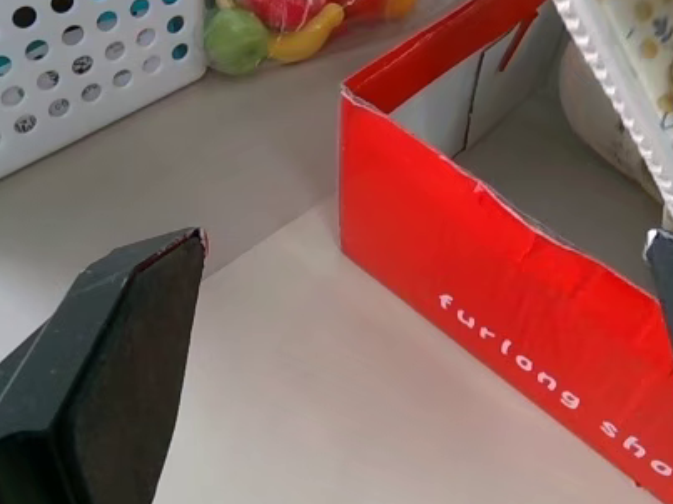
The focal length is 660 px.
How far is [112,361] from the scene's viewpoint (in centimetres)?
7.1

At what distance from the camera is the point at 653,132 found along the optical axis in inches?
5.78

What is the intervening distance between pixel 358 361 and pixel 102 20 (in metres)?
0.163

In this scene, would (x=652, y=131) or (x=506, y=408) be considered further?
(x=506, y=408)

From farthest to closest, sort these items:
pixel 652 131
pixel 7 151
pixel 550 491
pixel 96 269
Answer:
pixel 7 151, pixel 550 491, pixel 652 131, pixel 96 269

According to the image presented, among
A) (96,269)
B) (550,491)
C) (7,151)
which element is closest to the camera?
(96,269)

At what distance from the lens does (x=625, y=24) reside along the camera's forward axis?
0.462ft

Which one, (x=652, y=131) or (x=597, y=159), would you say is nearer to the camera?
(x=652, y=131)

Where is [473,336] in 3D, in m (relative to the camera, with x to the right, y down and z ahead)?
(0.046, 0.028, 0.218)

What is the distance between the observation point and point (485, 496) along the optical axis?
7.89 inches

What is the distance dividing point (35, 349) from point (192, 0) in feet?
0.781

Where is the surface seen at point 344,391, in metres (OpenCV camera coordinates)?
(0.003, 0.046, 0.222)

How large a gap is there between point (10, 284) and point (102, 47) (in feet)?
0.323

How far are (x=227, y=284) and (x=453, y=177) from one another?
0.109m

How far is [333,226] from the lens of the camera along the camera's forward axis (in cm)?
26.4

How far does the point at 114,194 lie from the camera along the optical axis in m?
0.277

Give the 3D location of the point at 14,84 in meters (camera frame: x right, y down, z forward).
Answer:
(-0.120, -0.063, 0.248)

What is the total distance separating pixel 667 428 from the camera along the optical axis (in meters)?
0.171

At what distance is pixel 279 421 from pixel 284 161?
11.7cm

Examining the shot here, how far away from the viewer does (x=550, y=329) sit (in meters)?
0.183

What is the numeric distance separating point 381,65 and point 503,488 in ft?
0.444

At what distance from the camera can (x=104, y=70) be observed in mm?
271

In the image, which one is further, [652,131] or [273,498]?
[273,498]
